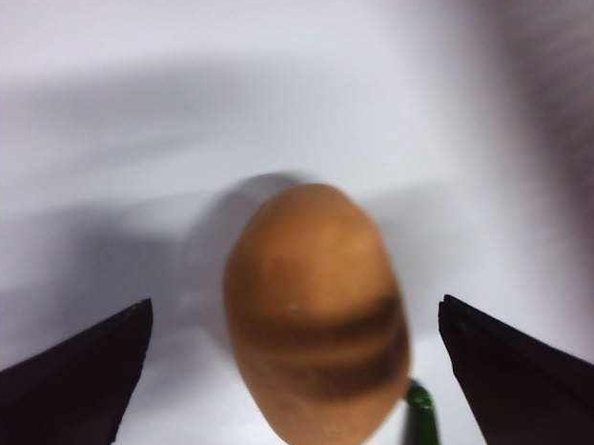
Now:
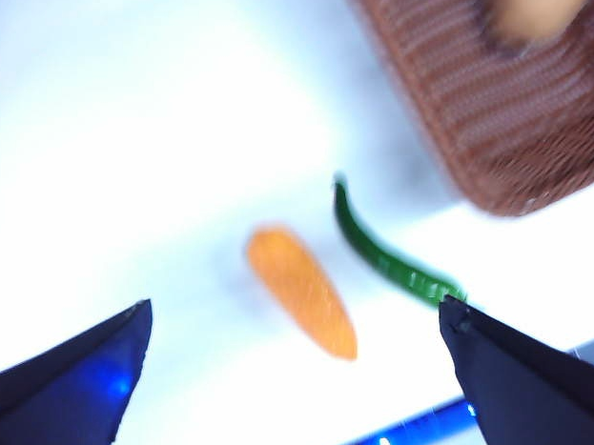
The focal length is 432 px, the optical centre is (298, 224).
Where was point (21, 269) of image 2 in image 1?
out of view
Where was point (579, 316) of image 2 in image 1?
out of view
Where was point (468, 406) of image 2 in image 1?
on the gripper
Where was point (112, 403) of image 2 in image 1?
on the gripper
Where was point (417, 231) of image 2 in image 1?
out of view
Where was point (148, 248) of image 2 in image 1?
out of view
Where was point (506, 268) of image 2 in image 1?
out of view
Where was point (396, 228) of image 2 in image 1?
out of view
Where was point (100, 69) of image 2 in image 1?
out of view
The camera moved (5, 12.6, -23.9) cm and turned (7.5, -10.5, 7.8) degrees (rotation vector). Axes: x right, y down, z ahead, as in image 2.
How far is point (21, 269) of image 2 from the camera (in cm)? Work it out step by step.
In image 1: out of view, so can't triangulate
Estimated depth ~ 41.0 cm
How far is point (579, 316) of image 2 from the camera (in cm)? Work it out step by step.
In image 1: out of view, so can't triangulate
Estimated depth ~ 37.9 cm
